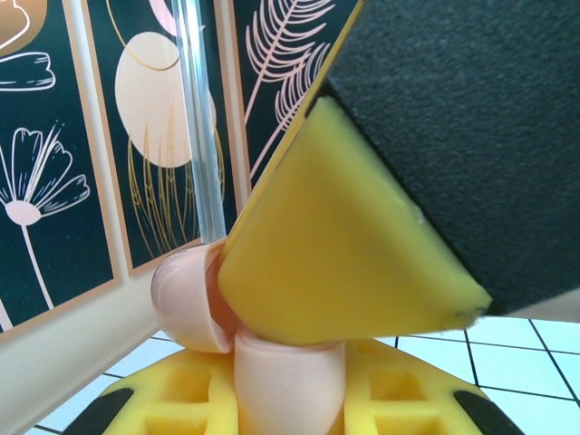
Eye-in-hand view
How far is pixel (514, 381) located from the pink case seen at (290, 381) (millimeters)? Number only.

497

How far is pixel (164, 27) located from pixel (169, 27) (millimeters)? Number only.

17

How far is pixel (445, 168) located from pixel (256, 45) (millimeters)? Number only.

751

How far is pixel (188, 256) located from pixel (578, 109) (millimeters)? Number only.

61

